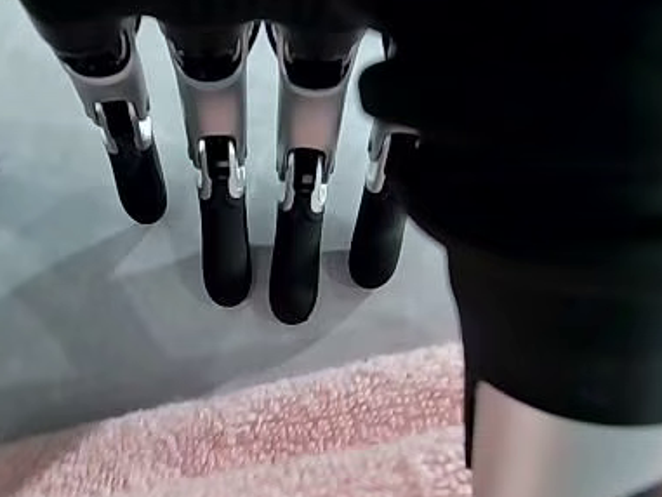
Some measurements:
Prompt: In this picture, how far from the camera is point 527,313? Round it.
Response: roughly 0.07 meters

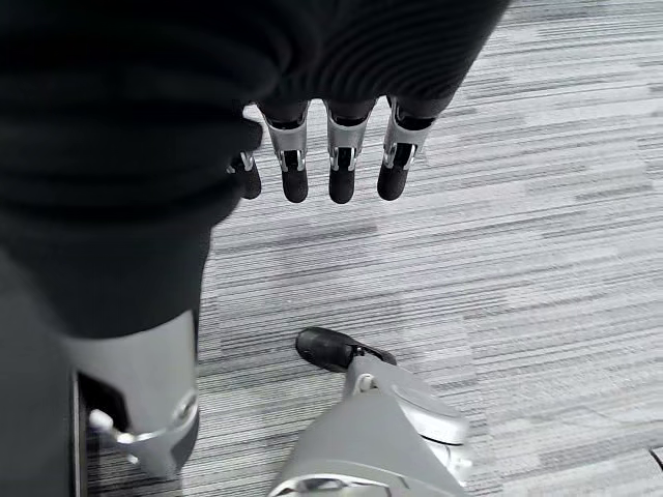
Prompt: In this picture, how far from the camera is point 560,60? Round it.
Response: roughly 0.70 meters

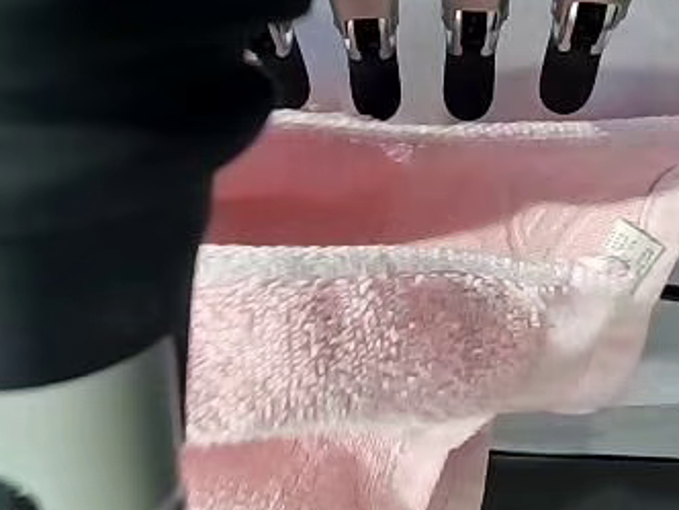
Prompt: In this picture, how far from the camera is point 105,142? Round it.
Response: roughly 0.06 meters

